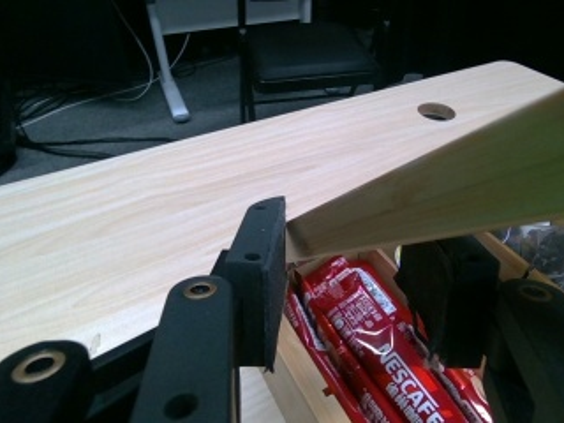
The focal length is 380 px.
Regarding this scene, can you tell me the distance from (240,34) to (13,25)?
3.492 ft

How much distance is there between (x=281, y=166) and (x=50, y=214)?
21.9 centimetres

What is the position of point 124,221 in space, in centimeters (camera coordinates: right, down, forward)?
(-13.9, 0.9, 35.1)

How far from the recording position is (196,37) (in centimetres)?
212.0

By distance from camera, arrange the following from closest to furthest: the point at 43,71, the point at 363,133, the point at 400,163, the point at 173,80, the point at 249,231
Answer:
1. the point at 249,231
2. the point at 400,163
3. the point at 363,133
4. the point at 43,71
5. the point at 173,80

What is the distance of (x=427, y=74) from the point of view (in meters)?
1.620

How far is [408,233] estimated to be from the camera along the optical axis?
0.062 m

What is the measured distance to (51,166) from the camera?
58.76 inches

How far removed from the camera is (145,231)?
0.341 metres

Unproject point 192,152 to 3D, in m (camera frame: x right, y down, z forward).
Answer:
(-0.097, -0.065, 0.430)

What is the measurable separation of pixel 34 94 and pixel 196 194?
1976mm

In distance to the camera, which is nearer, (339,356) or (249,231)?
(249,231)

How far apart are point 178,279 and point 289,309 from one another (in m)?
0.126

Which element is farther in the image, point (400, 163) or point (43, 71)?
point (43, 71)

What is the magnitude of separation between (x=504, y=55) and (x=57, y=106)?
189.5cm

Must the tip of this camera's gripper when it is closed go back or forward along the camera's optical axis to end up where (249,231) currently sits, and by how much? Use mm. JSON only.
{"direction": "back", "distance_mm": 22}

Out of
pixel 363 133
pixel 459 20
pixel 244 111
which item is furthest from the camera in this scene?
pixel 459 20

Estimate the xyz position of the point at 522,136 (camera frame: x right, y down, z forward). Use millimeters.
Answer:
(27, -8, 41)

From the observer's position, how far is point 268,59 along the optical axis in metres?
1.163

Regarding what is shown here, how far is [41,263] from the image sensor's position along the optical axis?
317 mm

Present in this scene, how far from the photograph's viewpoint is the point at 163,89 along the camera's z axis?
193.4 cm

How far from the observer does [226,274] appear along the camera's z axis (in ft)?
0.257

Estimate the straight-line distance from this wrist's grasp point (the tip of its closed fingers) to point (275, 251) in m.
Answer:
0.033

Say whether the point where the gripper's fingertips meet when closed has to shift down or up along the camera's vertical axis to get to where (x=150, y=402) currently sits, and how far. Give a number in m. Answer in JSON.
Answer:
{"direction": "down", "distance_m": 0.016}

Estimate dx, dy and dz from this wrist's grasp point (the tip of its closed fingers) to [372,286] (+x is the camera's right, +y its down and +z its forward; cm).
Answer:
(2.9, 3.2, 8.6)

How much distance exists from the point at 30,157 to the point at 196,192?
1468 mm

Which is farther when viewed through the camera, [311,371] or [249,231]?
[311,371]
